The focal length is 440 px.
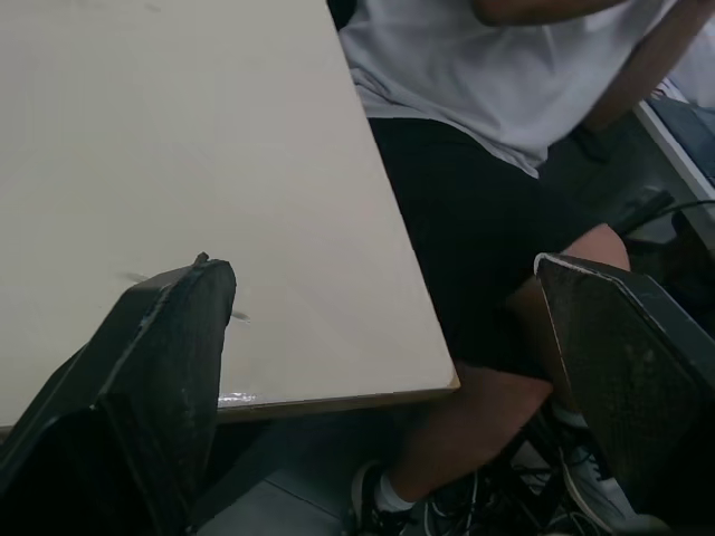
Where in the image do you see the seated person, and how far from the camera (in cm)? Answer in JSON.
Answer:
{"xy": [480, 79], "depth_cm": 64.5}

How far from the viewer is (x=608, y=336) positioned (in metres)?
0.074

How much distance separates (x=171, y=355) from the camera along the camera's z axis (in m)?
0.068

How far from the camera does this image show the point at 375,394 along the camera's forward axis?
0.177 meters

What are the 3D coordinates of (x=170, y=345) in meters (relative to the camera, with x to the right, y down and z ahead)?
(-0.029, 0.011, 0.068)

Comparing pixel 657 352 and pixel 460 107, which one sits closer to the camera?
pixel 657 352

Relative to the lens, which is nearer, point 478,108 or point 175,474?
point 175,474

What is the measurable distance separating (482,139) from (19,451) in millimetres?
688

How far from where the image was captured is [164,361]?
6.6cm

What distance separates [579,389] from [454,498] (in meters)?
0.890

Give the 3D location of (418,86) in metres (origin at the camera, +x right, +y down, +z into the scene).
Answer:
(0.096, -0.282, 0.668)

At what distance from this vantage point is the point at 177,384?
70mm

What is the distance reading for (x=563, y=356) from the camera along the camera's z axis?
93mm

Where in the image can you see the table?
(169, 133)

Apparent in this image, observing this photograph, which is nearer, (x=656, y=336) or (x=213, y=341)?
(x=656, y=336)

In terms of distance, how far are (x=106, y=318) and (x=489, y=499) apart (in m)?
0.938

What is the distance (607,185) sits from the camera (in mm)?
869

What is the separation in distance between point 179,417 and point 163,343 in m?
0.013

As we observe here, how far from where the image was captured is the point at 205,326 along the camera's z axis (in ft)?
0.273
